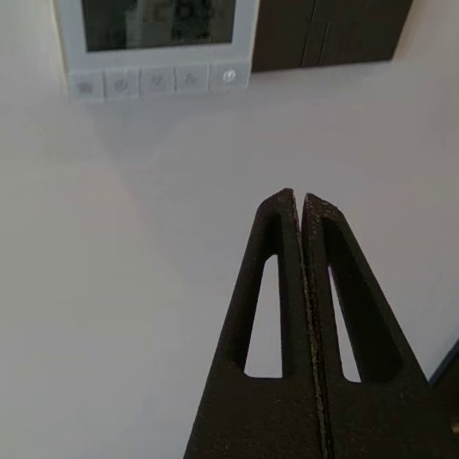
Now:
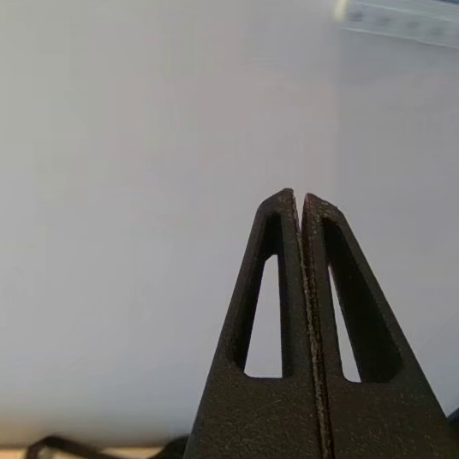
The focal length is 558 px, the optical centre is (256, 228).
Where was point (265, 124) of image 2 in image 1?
[48, 217]
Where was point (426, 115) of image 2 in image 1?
[231, 160]
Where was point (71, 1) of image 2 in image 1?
out of view
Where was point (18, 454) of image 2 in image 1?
out of view
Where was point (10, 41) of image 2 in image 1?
out of view
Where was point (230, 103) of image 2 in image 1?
out of view
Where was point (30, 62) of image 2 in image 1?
out of view
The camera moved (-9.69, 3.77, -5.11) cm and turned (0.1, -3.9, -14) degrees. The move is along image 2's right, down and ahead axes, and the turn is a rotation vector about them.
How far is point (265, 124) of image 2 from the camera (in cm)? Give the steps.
In image 1: (48, 217)
Lens distortion: small
Corrected for the turn = (48, 217) rotated by (-0.1, 3.9, 14) degrees = (98, 174)
Shift in x = 98 - 265 = -167 px
Pixels from centre = 98 - 256 = -158 px
Depth = (focal length · move right - pixels from centre · move ahead) / shift = (558 · (-9.69) - (-158) · (-5.11)) / (-167) = (-5407.02 - 807.38) / (-167) = -6214.4 / (-167) = 37.2 cm
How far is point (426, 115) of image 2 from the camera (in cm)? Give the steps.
In image 1: (231, 160)
Lens distortion: small
Corrected for the turn = (231, 160) rotated by (-0.1, 3.9, 14) degrees = (286, 162)
Shift in x = 286 - 426 = -140 px
Pixels from centre = 286 - 256 = 30 px
Depth = (focal length · move right - pixels from centre · move ahead) / shift = (558 · (-9.69) - 30 · (-5.11)) / (-140) = (-5407.02 - (-153.3)) / (-140) = -5253.72 / (-140) = 37.5 cm
